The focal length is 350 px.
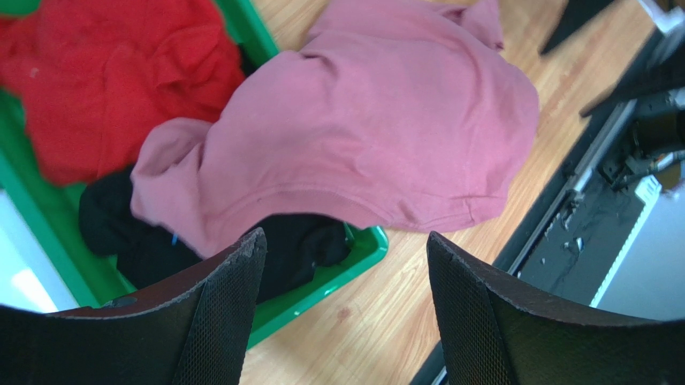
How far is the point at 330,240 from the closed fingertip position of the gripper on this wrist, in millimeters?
191

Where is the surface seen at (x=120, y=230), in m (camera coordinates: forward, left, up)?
(0.290, 0.191, -0.029)

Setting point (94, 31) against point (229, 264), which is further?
point (94, 31)

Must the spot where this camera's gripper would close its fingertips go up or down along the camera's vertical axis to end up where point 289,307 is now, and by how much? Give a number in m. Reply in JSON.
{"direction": "down", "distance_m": 0.082}

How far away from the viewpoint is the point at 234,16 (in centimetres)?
34.7

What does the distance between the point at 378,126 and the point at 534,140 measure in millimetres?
272

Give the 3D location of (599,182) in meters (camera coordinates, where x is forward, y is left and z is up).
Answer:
(0.506, -0.371, 0.020)

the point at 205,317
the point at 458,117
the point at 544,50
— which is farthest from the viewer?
the point at 458,117

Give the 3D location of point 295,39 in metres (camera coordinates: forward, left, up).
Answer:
(0.398, 0.059, 0.180)

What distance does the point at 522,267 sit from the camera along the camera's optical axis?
1.506 feet

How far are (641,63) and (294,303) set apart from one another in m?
0.66

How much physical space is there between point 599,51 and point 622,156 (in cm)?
16.8

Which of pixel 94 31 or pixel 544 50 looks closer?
pixel 94 31

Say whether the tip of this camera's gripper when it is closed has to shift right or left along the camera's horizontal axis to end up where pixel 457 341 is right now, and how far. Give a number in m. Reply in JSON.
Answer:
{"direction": "right", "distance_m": 0.035}

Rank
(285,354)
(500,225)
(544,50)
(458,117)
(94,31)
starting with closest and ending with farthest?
(94,31)
(544,50)
(285,354)
(458,117)
(500,225)

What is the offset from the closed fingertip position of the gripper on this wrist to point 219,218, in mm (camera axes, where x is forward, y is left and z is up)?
(131, 103, 0)

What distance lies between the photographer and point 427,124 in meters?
0.38

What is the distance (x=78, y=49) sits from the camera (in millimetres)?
289

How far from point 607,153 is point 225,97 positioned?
539 mm

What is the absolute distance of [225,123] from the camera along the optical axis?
282 millimetres

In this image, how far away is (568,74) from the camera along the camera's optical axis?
0.51m

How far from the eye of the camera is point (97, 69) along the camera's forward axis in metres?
0.29

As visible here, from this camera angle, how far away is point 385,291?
1.322 ft

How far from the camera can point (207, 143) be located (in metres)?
0.28

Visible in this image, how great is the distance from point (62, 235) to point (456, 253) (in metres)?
0.31

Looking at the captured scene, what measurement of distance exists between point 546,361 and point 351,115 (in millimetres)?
283
